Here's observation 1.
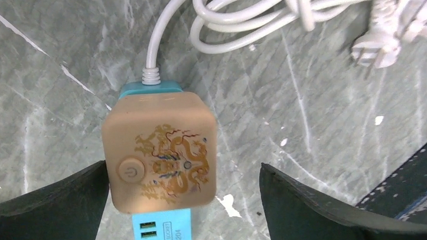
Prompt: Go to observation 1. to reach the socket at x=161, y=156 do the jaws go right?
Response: No.

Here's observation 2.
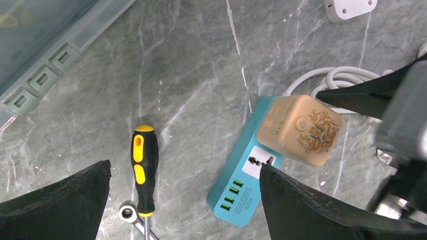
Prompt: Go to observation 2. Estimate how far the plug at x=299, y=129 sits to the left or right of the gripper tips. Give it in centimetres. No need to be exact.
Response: Approximately 10 cm to the right.

